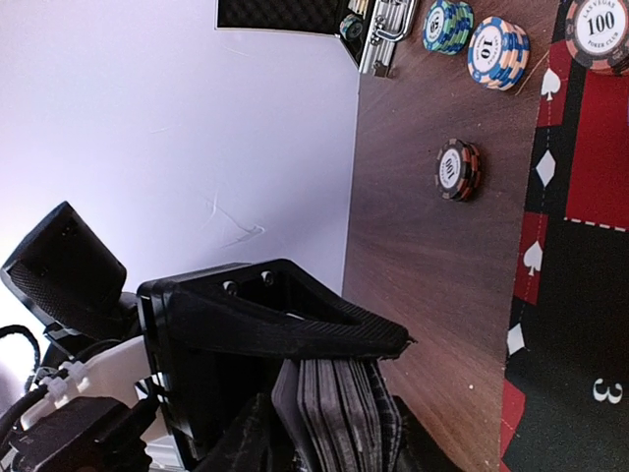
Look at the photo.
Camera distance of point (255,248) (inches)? 21.5 in
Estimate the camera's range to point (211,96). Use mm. 492 mm
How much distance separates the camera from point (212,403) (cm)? 12.0 cm
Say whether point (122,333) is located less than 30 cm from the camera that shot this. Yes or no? yes
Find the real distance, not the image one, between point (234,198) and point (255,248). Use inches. 3.5 in
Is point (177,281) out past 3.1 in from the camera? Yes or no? yes
